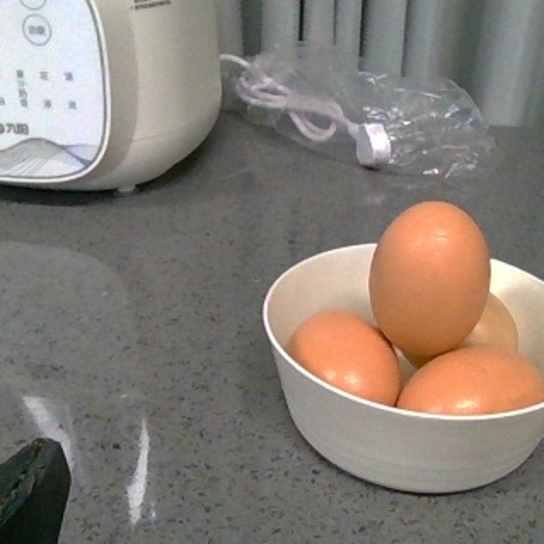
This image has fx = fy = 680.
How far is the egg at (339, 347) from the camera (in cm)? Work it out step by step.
True size ~ 4.2 cm
Edges: (299, 327), (402, 378)
Size in pixels = sqrt((402 - 299)**2 + (378 - 327)**2) = 115 px
Distance from the camera = focal length * true size / size in pixels = 680 * 4.2 / 115 = 24.8 cm
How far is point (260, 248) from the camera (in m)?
0.406
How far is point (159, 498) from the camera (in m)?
0.234
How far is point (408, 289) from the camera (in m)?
0.231
